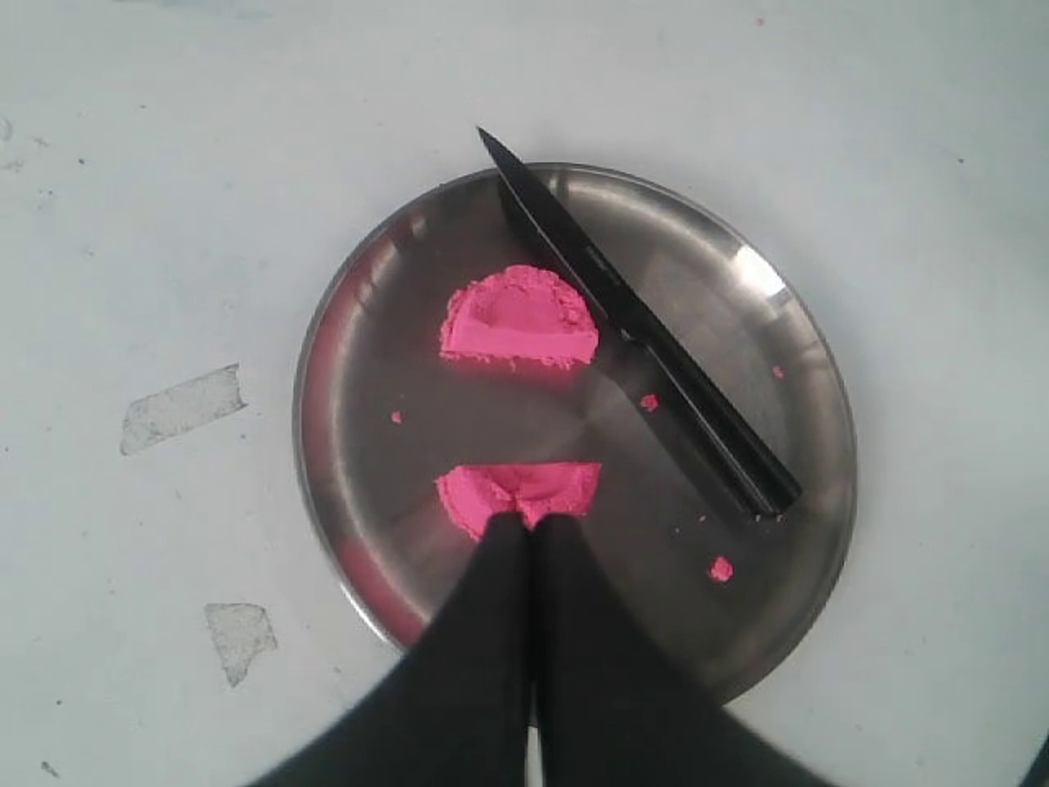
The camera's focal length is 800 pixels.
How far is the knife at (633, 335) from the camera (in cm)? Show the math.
Real size ≈ 20.7 cm
Edges: (502, 180), (783, 511)
Size in the image = √((783 − 502)² + (511 − 180)²) = 434 px
Distance = focal length × real size ÷ size in the image = 800 × 20.7 ÷ 434 = 38.2 cm
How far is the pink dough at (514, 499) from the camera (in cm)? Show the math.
Real size ≈ 6.4 cm
Edges: (442, 503), (593, 496)
Size in the image = √((593 − 442)² + (503 − 496)²) = 151 px
Distance = focal length × real size ÷ size in the image = 800 × 6.4 ÷ 151 = 33.9 cm
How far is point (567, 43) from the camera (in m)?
0.458
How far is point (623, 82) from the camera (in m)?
0.457
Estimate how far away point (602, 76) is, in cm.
45.5
